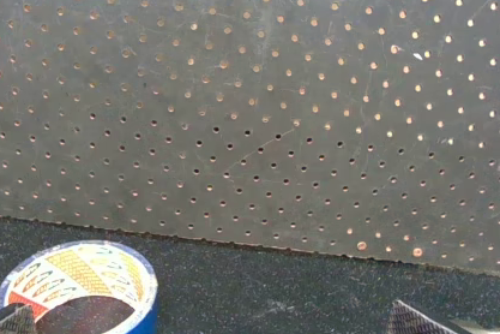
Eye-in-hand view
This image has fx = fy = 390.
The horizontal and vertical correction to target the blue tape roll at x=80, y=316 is 96 millimeters to the left and 137 millimeters down.
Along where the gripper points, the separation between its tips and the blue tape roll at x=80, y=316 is 126 millimeters.
